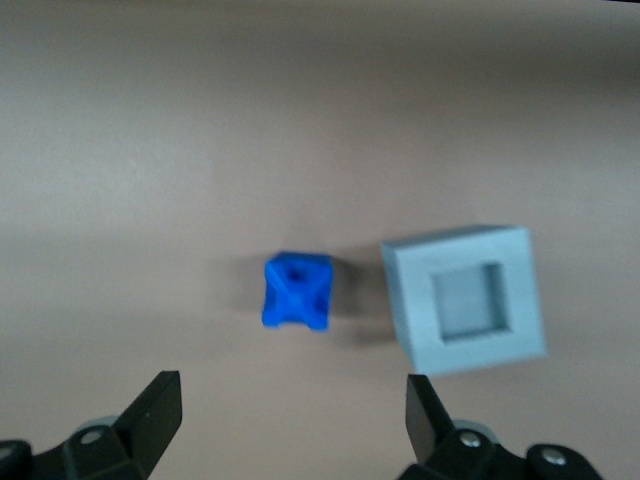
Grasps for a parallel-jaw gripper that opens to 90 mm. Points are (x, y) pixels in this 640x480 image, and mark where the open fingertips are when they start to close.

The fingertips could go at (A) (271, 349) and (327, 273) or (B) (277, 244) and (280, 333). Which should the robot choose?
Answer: B

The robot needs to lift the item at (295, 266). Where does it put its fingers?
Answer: [[253, 287], [344, 294]]

